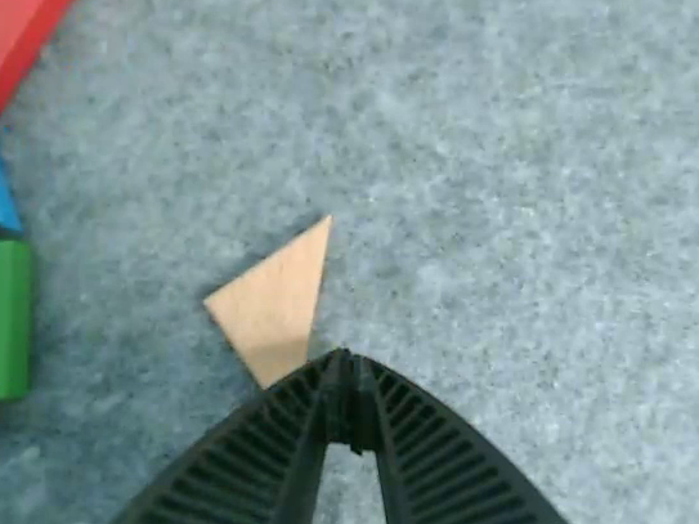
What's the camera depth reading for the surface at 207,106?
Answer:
The surface at 207,106 has a depth from the camera of 14.7 cm.
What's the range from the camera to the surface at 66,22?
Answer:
The surface at 66,22 is at a depth of 15.1 cm.
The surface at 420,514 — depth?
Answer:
The estimated depth of the surface at 420,514 from the camera is 8.0 cm.
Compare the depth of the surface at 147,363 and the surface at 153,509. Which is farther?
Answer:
Comparing the surface at 147,363 with the surface at 153,509, the object at greater depth is the surface at 147,363.
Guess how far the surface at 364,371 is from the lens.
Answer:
The distance from the camera to the surface at 364,371 is 11.6 cm.
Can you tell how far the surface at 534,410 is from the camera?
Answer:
From where the picture was taken, the surface at 534,410 is about 13.3 cm away.
